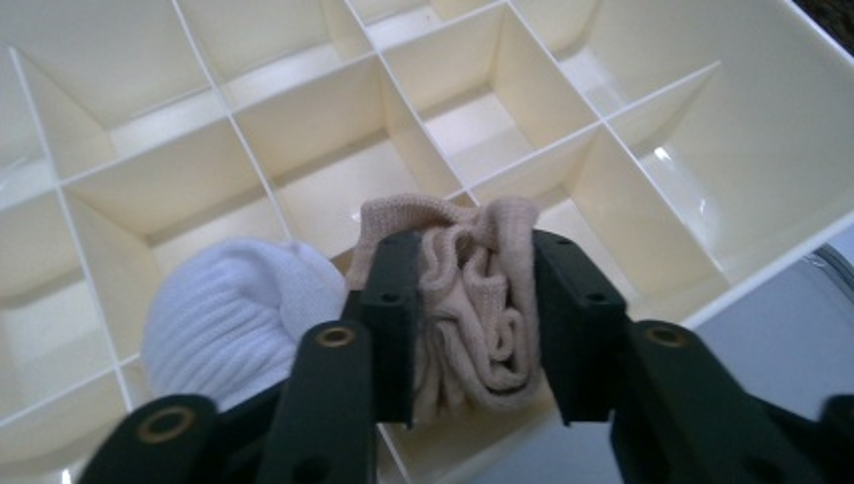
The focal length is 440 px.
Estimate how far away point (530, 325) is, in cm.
8.7
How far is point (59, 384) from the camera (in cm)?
15.9
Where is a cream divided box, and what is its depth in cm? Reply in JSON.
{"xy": [371, 75], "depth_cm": 16.5}
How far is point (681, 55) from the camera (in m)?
0.177
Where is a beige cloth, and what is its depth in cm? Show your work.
Pixel: (478, 341)
Edge pixels: (440, 199), (446, 411)
Span in pixels = √((446 - 440)² + (411 - 199)²) = 212 px
Real span ≈ 4.5 cm
Depth = focal length × real span / span in pixels = 440 × 4.5 / 212 = 9.3 cm
